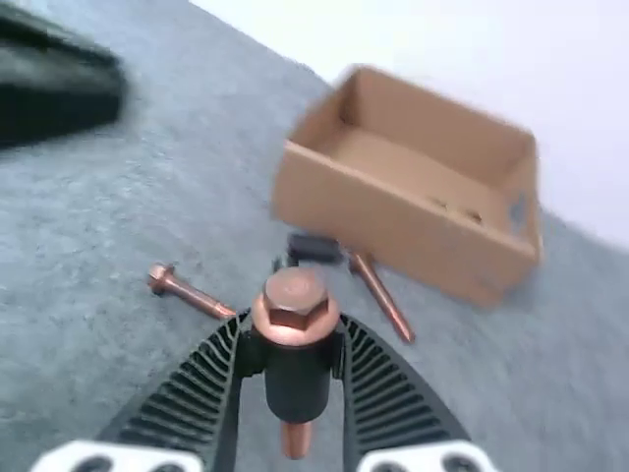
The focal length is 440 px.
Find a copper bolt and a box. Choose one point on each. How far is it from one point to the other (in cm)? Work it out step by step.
Copper bolt: pixel (162, 280), depth ≈ 26.7 cm
Box: pixel (396, 171), depth ≈ 43.5 cm
Difference in the image plane ≈ 19.1 cm
Depth difference = 43.5 - 26.7 = 16.8 cm
Straight-line distance = √(difference in the image plane² + depth difference²) = √(19.1² + 16.8²) = 25.4 cm
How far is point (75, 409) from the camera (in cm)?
21.9
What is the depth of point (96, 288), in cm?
26.7
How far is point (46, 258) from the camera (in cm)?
27.2
